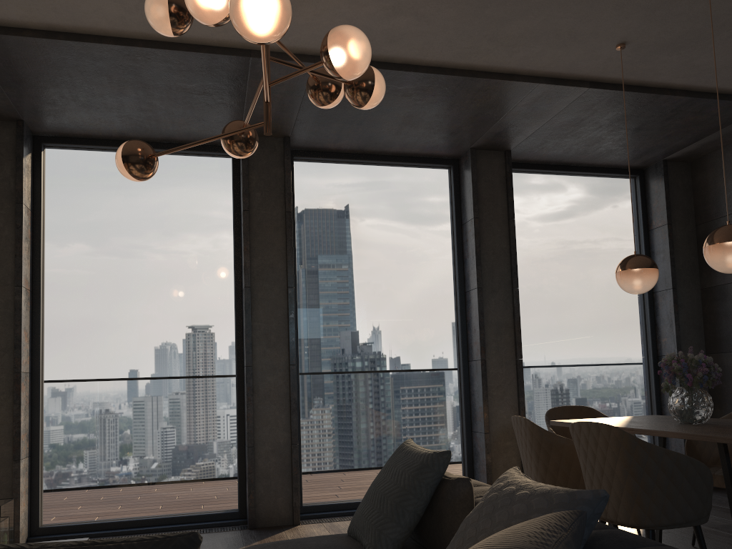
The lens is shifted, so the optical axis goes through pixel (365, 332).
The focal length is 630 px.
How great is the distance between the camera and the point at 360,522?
2557mm

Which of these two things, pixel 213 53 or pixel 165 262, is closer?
pixel 213 53

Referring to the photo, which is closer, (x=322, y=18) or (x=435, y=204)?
(x=322, y=18)

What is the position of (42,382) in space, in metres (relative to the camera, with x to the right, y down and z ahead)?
(-2.40, 0.37, 4.67)

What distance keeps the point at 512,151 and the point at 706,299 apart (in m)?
2.25

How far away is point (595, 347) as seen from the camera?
5.82 metres

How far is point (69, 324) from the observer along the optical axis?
15.6ft

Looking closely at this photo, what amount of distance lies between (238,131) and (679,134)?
4.15 metres

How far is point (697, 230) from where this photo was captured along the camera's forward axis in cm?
587

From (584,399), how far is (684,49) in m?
2.98

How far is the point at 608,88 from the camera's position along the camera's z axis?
4.37m

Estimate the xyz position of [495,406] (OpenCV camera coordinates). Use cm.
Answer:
(107, 61, 524)

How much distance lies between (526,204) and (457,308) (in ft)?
3.95

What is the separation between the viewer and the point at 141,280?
193 inches

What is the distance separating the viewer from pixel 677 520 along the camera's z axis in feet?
8.70

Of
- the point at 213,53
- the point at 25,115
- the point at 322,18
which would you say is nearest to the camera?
the point at 322,18

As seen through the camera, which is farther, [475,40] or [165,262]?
[165,262]

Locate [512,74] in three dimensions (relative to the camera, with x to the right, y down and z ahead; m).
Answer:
(0.98, -1.71, 4.19)

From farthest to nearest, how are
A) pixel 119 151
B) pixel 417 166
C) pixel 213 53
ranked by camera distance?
pixel 417 166 → pixel 213 53 → pixel 119 151

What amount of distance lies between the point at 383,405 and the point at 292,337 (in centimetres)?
102

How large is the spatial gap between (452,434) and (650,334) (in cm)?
218

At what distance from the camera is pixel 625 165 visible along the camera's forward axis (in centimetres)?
596

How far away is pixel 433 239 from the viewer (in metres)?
5.53
